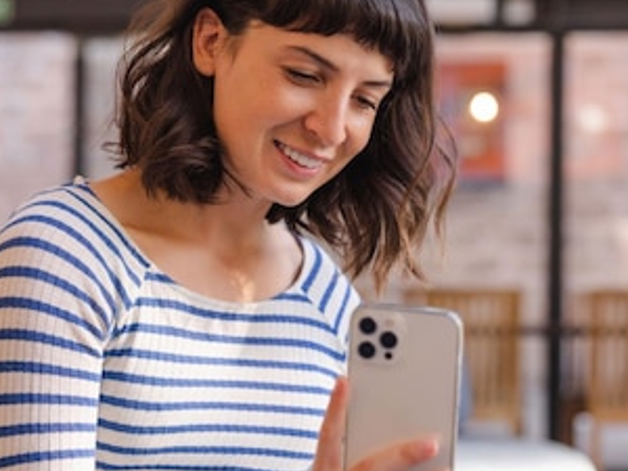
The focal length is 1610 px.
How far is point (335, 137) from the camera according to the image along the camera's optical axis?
150 cm

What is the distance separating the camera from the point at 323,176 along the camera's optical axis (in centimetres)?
156

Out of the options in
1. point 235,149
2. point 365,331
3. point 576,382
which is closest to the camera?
point 365,331

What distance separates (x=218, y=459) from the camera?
1.55 metres

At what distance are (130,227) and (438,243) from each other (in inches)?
16.9

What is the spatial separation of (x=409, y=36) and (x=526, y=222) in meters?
6.89

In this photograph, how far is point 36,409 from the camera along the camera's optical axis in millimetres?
1348

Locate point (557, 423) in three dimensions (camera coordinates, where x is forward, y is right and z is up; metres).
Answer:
(8.20, 1.24, -0.96)

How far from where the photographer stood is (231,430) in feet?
5.11

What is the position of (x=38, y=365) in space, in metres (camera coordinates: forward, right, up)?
(1.37, -0.23, -0.11)

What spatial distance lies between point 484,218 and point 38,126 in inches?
96.5

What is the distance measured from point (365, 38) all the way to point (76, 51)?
7.32 meters

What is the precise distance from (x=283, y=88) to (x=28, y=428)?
1.30 feet

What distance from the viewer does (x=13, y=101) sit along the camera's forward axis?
8686 millimetres

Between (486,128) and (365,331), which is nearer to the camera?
(365,331)

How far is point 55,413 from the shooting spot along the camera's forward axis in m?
1.35

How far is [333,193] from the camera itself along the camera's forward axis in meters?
1.78

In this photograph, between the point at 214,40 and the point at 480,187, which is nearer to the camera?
the point at 214,40

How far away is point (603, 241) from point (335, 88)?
22.9ft

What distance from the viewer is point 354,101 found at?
1543 mm

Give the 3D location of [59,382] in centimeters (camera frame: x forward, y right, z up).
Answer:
(137, -22, -12)

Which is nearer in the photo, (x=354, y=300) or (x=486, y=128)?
(x=354, y=300)

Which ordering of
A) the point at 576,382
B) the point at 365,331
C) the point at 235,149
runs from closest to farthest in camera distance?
the point at 365,331 → the point at 235,149 → the point at 576,382
